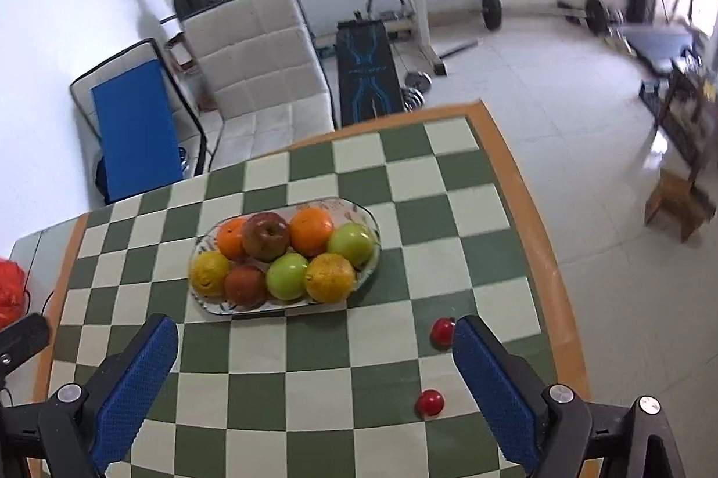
The lemon-coloured fruit located at (211,267) gets reached by a sideways scan starting at the image centre if the scan goes which way, left or right?
A: left B: right
A
If the image were flipped top to bottom before planning, on which side, right or left, would the lemon-coloured fruit located at (211,267) appear?
A: left B: right
A
